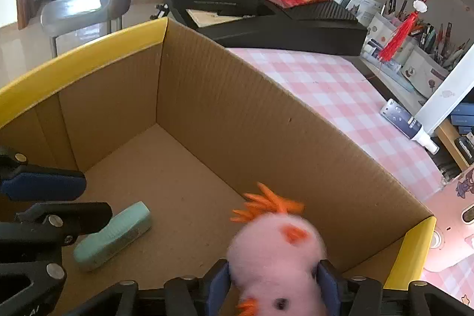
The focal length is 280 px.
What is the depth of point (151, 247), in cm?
19.8
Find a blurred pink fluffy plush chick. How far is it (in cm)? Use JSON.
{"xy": [279, 273], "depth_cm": 12.0}
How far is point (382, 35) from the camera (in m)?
0.557
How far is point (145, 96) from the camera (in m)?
0.212
